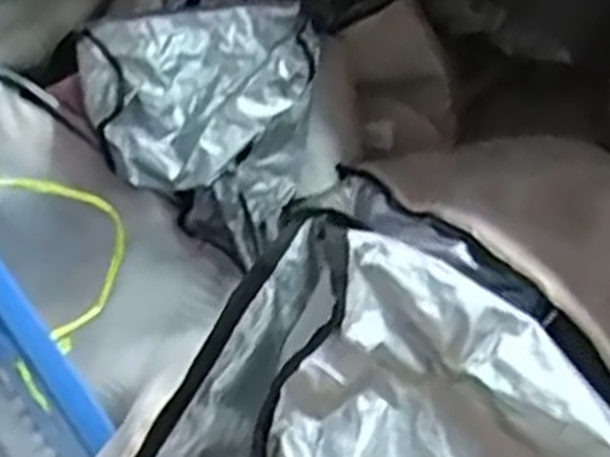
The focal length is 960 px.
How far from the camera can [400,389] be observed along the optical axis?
1.447 feet

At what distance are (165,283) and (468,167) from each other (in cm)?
42.3

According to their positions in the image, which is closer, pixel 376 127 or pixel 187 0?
pixel 187 0

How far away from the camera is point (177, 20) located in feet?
3.884

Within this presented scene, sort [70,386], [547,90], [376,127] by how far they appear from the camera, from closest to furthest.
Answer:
[70,386] < [376,127] < [547,90]

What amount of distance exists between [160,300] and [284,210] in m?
0.198

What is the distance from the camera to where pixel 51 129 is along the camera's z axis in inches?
46.12

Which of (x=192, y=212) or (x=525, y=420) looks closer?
(x=525, y=420)

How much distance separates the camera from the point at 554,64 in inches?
63.26

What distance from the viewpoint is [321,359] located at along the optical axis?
420mm

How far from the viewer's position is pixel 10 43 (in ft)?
4.280

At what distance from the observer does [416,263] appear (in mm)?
439

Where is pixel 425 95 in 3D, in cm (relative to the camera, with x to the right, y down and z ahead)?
(18.6, -20.7, 147.6)

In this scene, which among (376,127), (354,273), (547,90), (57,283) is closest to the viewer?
(354,273)

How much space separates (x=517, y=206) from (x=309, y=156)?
281 mm

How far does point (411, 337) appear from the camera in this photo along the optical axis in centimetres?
44.0

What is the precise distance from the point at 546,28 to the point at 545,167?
0.418 metres

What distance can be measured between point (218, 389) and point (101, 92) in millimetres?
733

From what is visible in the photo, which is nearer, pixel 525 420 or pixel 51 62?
pixel 525 420

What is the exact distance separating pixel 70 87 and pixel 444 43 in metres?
0.690

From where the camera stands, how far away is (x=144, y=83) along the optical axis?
3.897 feet

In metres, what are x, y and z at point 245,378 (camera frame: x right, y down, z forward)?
(-0.030, 0.077, 0.489)

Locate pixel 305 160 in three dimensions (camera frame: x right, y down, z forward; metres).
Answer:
(0.000, -0.090, 1.266)
